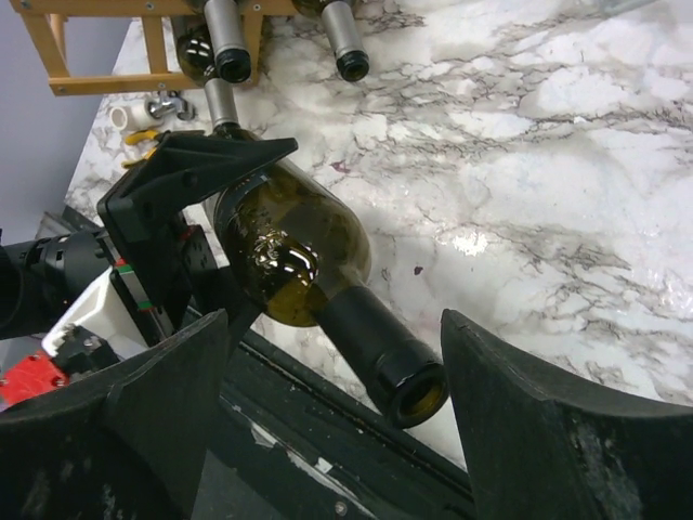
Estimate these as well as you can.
The photo places the point at (412, 187) at a depth of 42 cm.
Of the point at (55, 348) and the point at (245, 352), the camera is farther from the point at (245, 352).
The camera sees the point at (60, 438) at a depth of 6 cm.
From where the picture was taken, the point at (319, 400) is about 44 cm away.
The distance from the camera to the point at (572, 379) is 9 cm.
Between the point at (319, 400) and the point at (245, 352), the distance is 11 cm.
